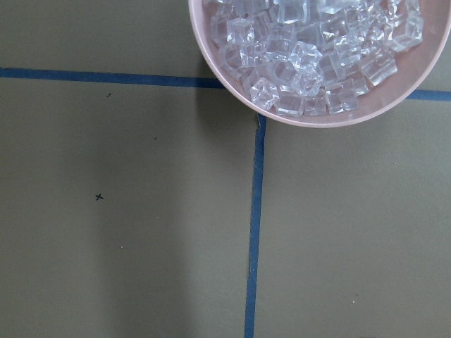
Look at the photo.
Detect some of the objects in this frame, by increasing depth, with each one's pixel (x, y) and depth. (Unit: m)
- pink bowl: [414, 66]; 0.267 m
- clear plastic cube: [264, 94]; 0.277 m
- clear plastic cube: [401, 34]; 0.279 m
- clear plastic cube: [239, 30]; 0.280 m
- clear plastic cube: [261, 20]; 0.281 m
- clear plastic cube: [289, 103]; 0.281 m
- clear plastic cube: [225, 13]; 0.281 m
- clear plastic cube: [277, 44]; 0.281 m
- clear plastic cube: [251, 54]; 0.282 m
- clear plastic cube: [303, 55]; 0.282 m
- clear plastic cube: [230, 57]; 0.283 m
- clear plastic cube: [348, 48]; 0.284 m
- clear plastic cube: [377, 66]; 0.284 m
- clear plastic cube: [308, 82]; 0.286 m
- clear plastic cube: [353, 72]; 0.286 m
- clear plastic cube: [330, 67]; 0.287 m
- clear plastic cube: [316, 105]; 0.289 m
- clear plastic cube: [341, 97]; 0.289 m

